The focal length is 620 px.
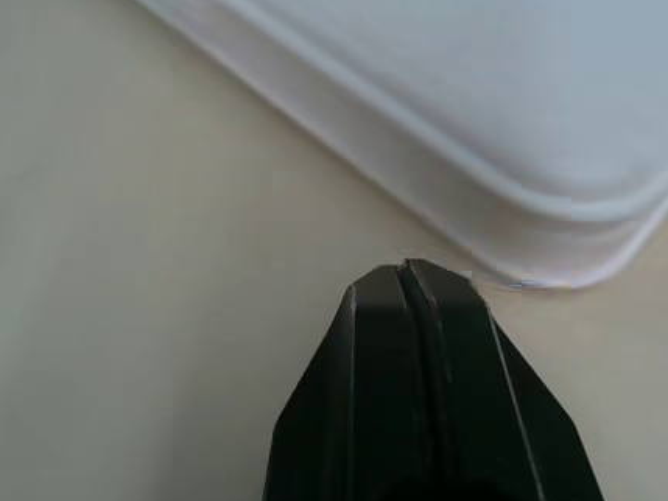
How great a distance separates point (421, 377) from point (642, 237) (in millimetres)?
62

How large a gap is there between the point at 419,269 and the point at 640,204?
1.65 inches

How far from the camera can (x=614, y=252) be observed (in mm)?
102

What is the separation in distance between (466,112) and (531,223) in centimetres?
2.2

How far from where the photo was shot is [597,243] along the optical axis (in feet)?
0.328

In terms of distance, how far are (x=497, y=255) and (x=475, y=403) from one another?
0.050m

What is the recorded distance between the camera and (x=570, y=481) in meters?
0.057

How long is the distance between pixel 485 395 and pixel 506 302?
1.87 inches

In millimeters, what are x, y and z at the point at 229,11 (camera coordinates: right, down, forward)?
(-22, -50, 127)

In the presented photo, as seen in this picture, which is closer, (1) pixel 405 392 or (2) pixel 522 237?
(1) pixel 405 392

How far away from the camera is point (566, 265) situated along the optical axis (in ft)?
0.338

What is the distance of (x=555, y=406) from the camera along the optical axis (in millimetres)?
64

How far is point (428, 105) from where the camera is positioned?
10.5cm

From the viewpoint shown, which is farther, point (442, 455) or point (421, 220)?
point (421, 220)

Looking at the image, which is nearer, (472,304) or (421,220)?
(472,304)

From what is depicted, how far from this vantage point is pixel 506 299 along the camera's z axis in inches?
4.18

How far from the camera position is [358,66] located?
112mm

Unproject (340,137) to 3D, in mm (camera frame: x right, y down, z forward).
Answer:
(1, -22, 119)

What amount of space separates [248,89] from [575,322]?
0.082 metres

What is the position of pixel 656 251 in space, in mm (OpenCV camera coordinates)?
(56, 0, 104)

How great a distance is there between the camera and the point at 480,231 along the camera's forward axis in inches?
4.14
